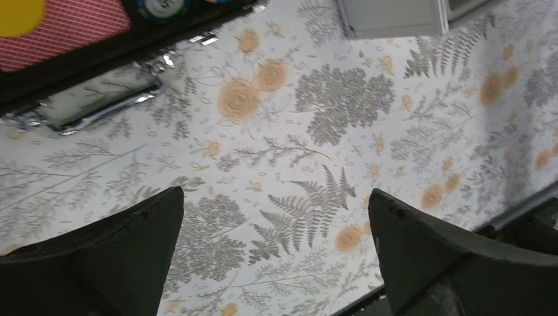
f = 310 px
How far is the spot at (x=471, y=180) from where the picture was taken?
48.0cm
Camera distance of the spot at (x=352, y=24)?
30.3cm
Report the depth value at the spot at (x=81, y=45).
21.7cm
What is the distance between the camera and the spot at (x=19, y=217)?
25.4cm
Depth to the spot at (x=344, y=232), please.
40.5cm
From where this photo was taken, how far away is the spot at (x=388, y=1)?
24.9cm
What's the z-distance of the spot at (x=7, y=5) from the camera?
19.2cm
